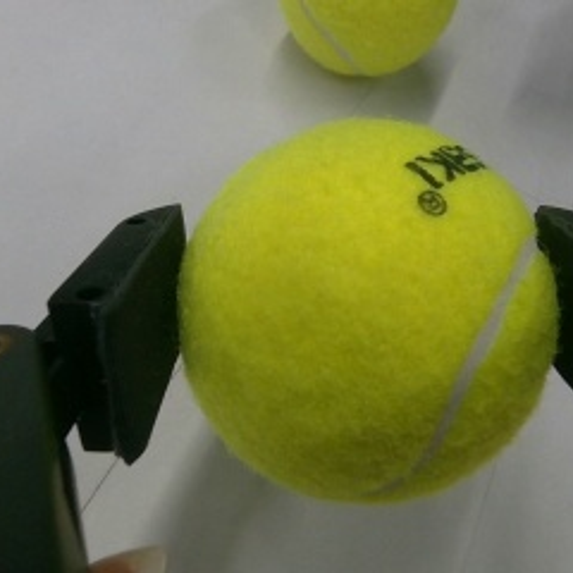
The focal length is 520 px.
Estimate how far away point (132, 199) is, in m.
0.164
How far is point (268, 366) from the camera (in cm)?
8.0
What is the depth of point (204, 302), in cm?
8.7
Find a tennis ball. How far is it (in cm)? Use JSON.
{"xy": [368, 299], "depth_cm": 7.5}
